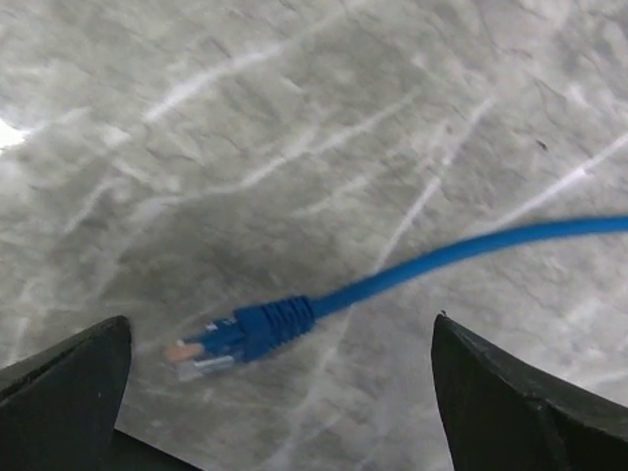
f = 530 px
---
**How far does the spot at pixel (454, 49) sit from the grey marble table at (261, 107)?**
0.059 m

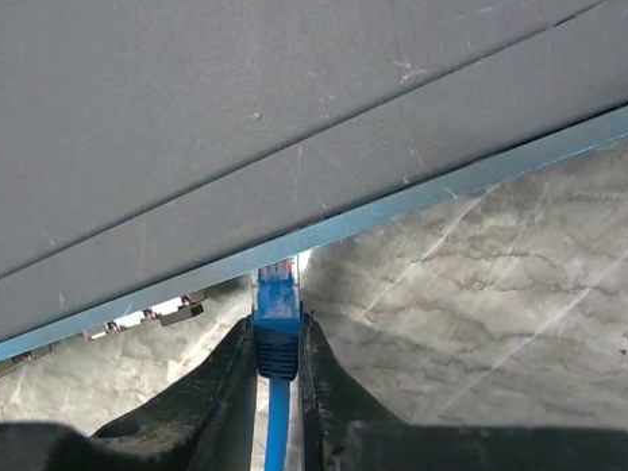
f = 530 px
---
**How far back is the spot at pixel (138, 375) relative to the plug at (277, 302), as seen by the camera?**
0.049 m

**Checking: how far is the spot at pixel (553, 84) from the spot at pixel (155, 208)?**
0.081 m

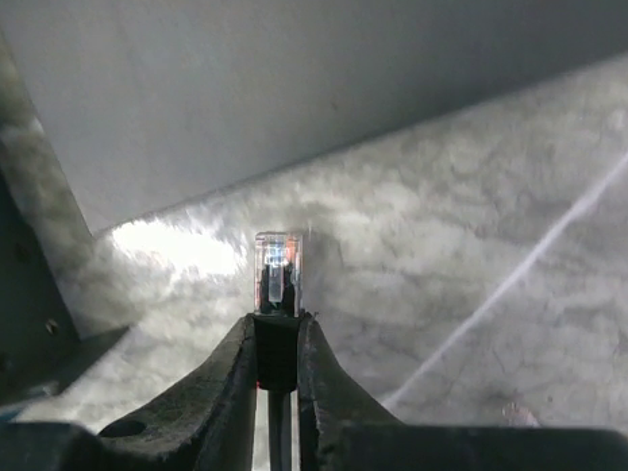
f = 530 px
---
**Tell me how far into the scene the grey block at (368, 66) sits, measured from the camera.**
0.116 m

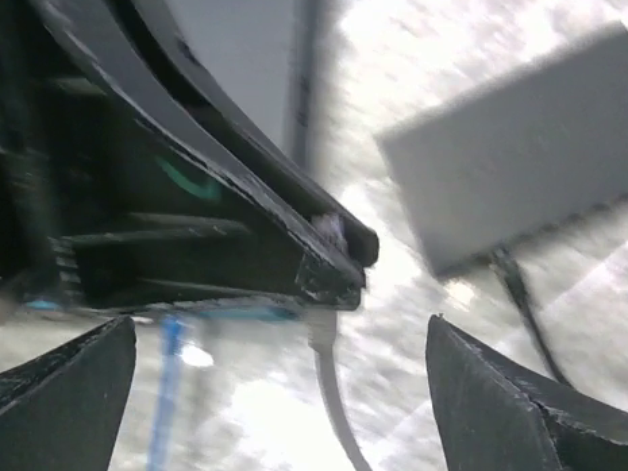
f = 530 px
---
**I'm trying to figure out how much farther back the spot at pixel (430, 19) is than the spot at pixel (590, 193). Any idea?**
0.096 m

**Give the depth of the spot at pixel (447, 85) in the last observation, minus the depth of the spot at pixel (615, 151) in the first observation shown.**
0.197 m

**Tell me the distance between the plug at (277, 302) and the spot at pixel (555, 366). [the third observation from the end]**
0.073 m

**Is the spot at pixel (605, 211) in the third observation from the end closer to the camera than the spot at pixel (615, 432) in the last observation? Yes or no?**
no

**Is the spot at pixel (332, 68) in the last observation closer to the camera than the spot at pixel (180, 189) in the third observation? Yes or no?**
no

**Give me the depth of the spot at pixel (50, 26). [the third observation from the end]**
0.118 m

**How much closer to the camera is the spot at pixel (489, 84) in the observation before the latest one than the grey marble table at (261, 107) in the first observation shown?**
0.030 m

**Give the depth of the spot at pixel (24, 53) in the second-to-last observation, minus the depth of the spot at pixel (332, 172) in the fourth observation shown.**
-0.269 m

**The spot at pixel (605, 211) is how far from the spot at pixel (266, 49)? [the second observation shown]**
0.087 m

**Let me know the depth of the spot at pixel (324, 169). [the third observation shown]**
0.147 m

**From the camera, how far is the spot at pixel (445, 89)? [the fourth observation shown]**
0.380 m

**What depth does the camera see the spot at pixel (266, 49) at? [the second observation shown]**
0.103 m

